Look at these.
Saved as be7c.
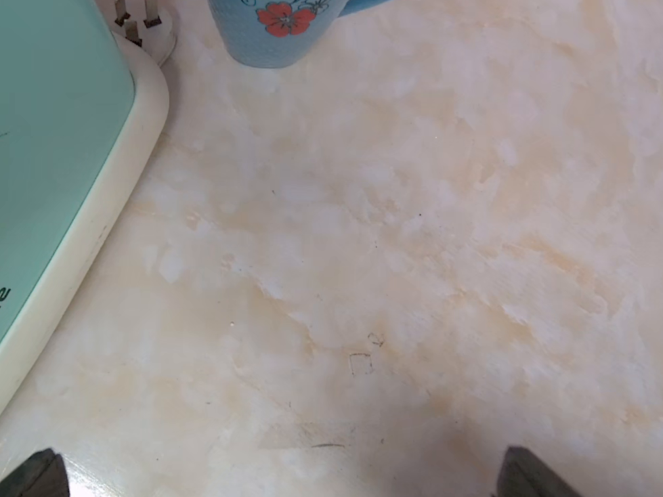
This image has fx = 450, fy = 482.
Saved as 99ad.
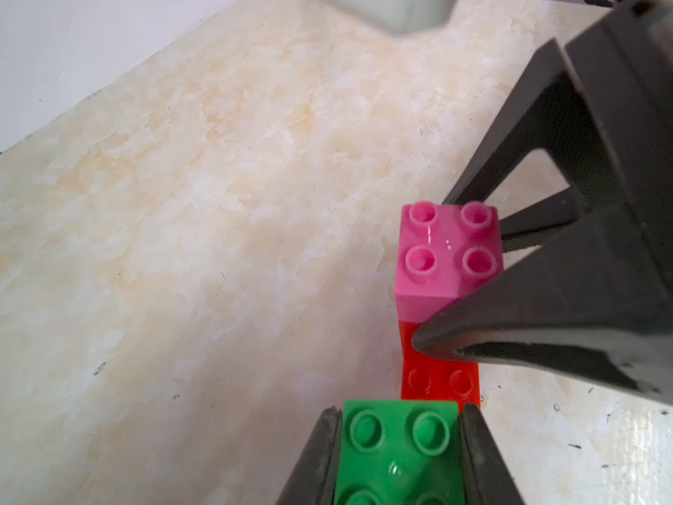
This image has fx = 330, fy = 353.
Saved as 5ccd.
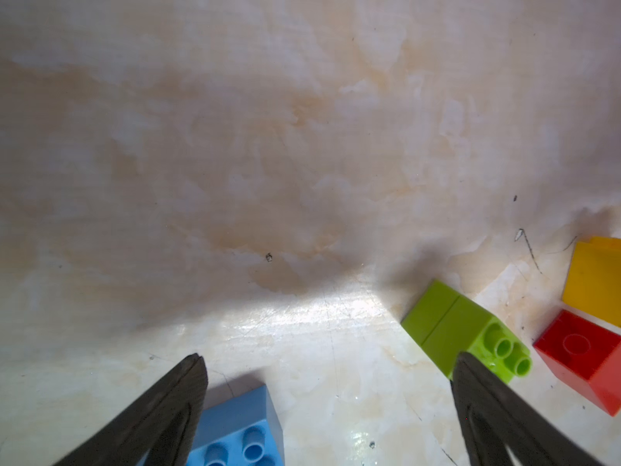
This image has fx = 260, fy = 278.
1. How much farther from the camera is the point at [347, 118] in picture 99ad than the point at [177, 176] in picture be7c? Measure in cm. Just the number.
8.4
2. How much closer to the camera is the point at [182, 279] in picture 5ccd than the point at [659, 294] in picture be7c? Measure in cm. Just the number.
20.2
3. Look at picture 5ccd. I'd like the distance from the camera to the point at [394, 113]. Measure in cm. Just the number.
11.8
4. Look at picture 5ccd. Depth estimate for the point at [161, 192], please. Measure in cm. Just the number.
10.8
